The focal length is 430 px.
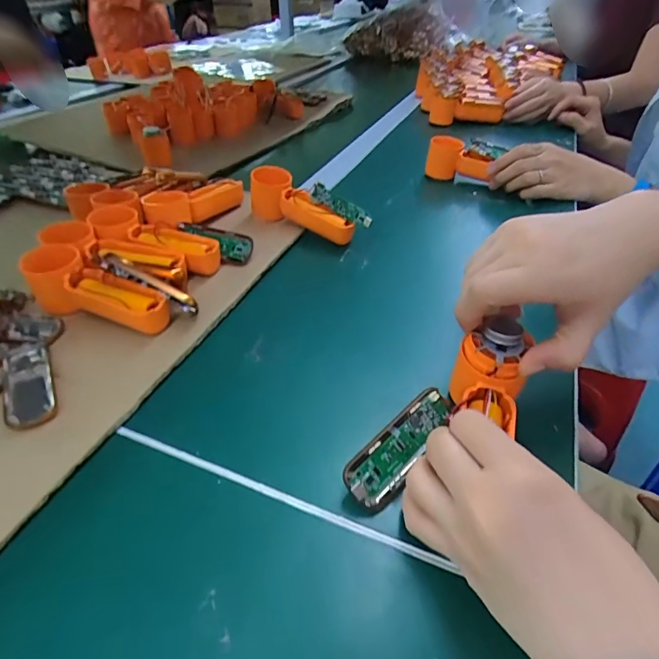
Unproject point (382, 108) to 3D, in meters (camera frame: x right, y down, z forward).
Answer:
(0.133, -0.555, 1.094)

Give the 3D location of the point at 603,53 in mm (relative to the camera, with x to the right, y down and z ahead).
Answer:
(635, -640, 1009)

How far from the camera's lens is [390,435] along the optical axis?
25.6cm

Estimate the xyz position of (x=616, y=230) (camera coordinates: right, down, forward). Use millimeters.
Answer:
(162, -56, 245)

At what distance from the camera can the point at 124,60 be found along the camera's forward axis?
102.9 cm

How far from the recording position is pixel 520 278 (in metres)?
0.235

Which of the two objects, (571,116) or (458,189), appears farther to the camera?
(571,116)

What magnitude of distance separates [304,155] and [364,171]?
23.7 centimetres

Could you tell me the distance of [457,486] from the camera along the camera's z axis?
191 millimetres

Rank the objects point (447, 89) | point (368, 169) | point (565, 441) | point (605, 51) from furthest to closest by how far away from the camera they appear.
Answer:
point (605, 51)
point (447, 89)
point (368, 169)
point (565, 441)

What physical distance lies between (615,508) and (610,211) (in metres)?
0.290

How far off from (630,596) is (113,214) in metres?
0.459

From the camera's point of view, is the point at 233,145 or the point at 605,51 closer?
the point at 233,145

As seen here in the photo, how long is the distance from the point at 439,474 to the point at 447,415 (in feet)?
0.234

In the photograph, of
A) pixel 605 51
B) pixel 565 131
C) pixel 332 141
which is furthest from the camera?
pixel 605 51

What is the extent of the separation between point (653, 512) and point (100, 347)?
0.490 metres

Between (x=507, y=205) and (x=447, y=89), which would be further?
(x=447, y=89)

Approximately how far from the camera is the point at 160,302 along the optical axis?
331 millimetres

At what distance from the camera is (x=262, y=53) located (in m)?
1.281

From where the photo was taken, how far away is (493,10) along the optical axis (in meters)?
1.359

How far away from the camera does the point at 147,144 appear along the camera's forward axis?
23.69 inches

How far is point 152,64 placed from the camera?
1.044 m
